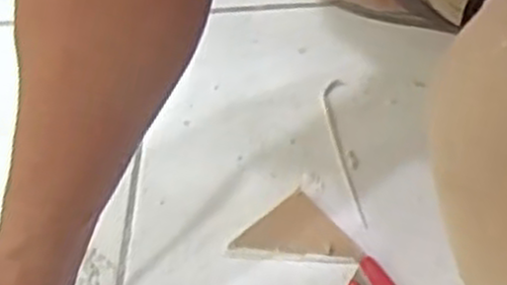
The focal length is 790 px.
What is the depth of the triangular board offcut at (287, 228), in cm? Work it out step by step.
Edge pixels: (230, 241), (364, 252)
Real size ≈ 9.6 cm
Size in the image = √((364 - 230)² + (252 - 241)²) = 134 px
Depth = focal length · real size / size in the image = 790 · 9.6 / 134 = 56.6 cm
